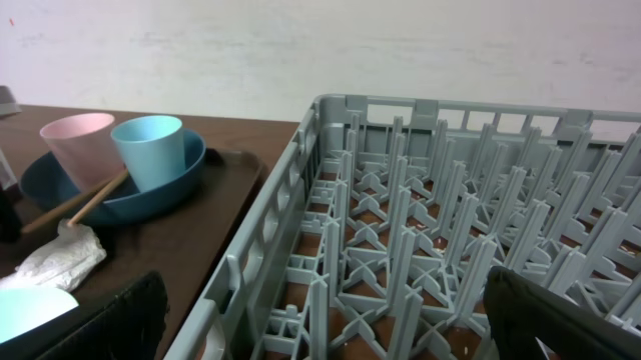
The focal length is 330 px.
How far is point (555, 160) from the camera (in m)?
0.355
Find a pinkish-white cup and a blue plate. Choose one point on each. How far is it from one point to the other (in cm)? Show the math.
Pinkish-white cup: at (76, 136), depth: about 35.1 cm
Blue plate: at (130, 205), depth: about 33.7 cm
Gap across the image: about 10.0 cm
Depth gap = 35.1 - 33.7 = 1.4 cm
Straight-line distance = sqrt(gap across the image^2 + depth gap^2) = sqrt(10.0^2 + 1.4^2) = 10.1 cm
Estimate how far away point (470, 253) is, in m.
0.305
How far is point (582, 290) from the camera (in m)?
0.278
